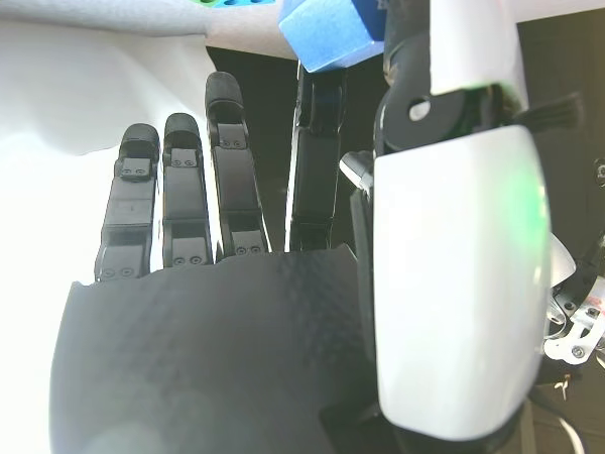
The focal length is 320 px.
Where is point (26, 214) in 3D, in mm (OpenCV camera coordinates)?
(-216, -10, 247)

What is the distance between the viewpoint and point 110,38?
0.309m

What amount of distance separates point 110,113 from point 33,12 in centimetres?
9.0

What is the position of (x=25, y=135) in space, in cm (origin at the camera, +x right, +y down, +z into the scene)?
(-21.6, -7.1, 24.6)

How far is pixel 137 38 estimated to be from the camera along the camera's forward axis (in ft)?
1.084

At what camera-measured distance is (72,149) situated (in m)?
0.273

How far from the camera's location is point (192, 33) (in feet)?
1.199

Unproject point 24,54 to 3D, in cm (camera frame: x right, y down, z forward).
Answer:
(-22.3, -13.8, 25.2)

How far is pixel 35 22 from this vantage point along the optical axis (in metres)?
0.262

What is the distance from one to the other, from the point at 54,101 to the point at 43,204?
8.7 centimetres

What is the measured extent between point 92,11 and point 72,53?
0.133 feet

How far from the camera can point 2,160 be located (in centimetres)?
23.4

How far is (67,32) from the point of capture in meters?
0.279

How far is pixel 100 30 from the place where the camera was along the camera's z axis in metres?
0.302

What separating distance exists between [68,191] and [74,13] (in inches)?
5.88

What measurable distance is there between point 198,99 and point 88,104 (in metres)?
0.120

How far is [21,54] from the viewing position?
250mm
